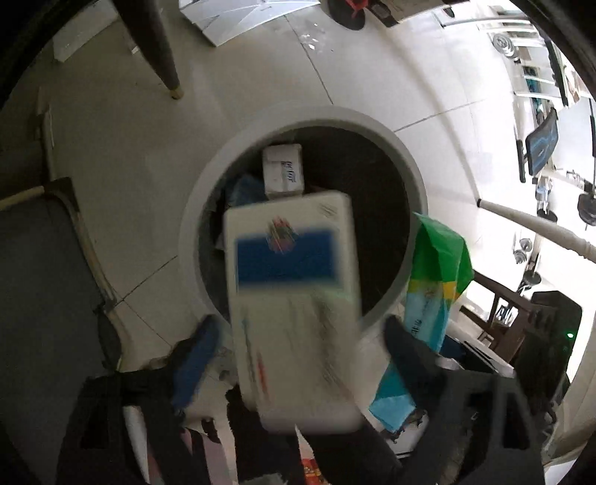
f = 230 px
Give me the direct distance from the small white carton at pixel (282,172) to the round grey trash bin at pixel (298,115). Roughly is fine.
Close to 6 centimetres.

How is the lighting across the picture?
It is uneven, with the right side very bright and the left side dimmer.

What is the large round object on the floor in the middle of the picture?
An open bin

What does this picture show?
A wide-angle view looking down at a pale box with a blue band held over an open round bin on a tiled floor, with furniture and other items around it.

